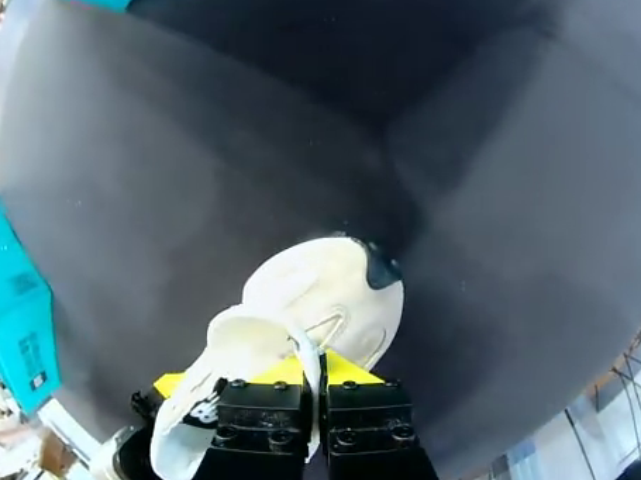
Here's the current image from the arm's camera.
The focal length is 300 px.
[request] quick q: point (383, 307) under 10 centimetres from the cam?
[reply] no
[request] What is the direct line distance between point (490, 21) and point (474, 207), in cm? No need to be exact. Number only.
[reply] 14
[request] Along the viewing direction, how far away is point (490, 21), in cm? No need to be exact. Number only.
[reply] 14
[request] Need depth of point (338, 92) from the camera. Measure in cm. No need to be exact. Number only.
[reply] 18
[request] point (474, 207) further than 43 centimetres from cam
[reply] no
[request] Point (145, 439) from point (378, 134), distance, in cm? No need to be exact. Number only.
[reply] 40
